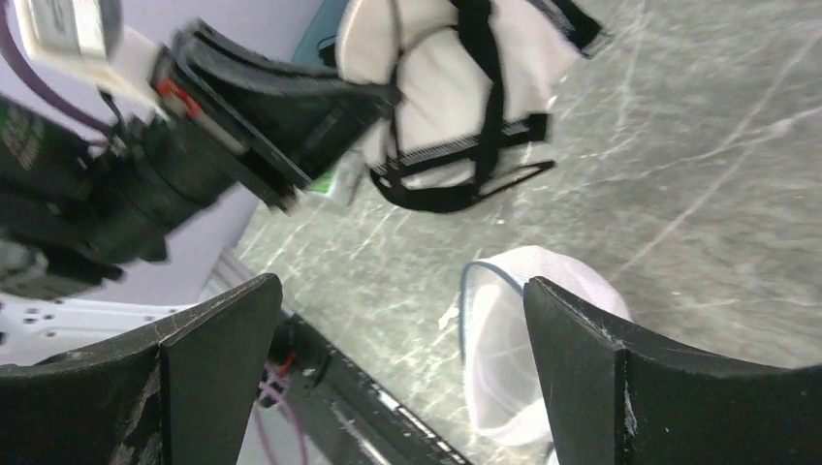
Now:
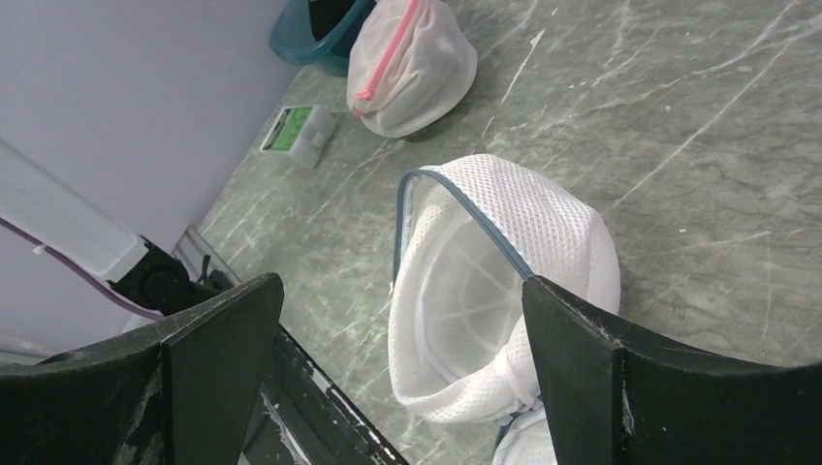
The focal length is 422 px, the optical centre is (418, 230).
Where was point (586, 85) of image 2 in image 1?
[596, 157]
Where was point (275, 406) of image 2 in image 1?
[350, 421]
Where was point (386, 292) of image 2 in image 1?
[437, 327]
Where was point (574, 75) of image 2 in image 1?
[585, 145]
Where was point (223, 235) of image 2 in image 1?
[263, 263]
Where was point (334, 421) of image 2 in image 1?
[406, 434]
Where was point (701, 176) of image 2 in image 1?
[689, 250]
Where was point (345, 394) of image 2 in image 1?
[413, 412]
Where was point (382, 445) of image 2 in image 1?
[451, 452]
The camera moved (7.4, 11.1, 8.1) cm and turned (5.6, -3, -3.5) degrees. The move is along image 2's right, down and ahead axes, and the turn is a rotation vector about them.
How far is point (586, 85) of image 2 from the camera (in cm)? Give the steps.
Match in image 1: (596, 157)
Lens distortion: small
Without the rotation = (596, 157) rotated by (-5.6, 3, 3.5) degrees = (623, 209)
Disparity in y = 209 - 85 = 124 px
Pixels from centre = 209 - 230 = -21 px
Depth = (focal length * move down - pixels from centre * move ahead) / disparity = (422 * 11.1 - (-21) * 8.1) / 124 = (4684.2 - (-170.1)) / 124 = 4854.3 / 124 = 39.1 cm
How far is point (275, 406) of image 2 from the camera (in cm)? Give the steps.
Match in image 1: (350, 421)
Lens distortion: small
Without the rotation = (350, 421) rotated by (-5.6, 3, 3.5) degrees = (356, 467)
Disparity in x = 356 - 275 = 81 px
Pixels from centre = 356 - 418 = -62 px
Depth = (focal length * move right - pixels from centre * move ahead) / disparity = (422 * 7.4 - (-62) * 8.1) / 81 = (3122.8 - (-502.2)) / 81 = 3625 / 81 = 44.8 cm
